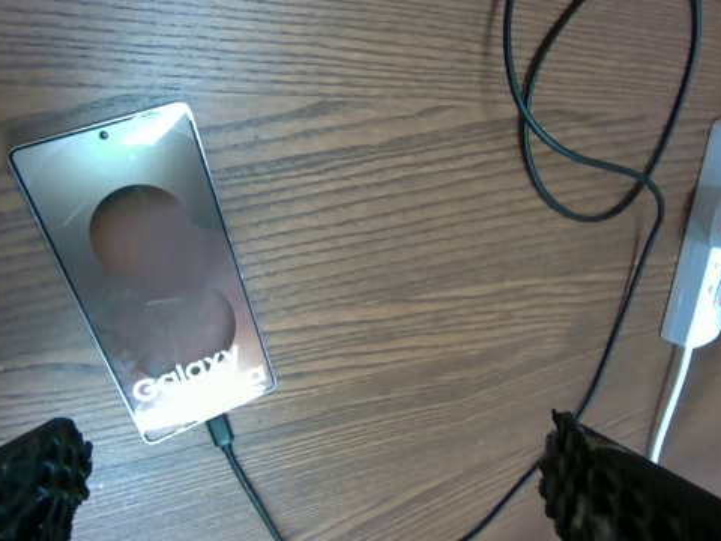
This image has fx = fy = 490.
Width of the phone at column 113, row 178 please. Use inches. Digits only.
3.0
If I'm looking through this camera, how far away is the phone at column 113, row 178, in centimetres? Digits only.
21.6
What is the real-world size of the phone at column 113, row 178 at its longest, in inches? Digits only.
6.4
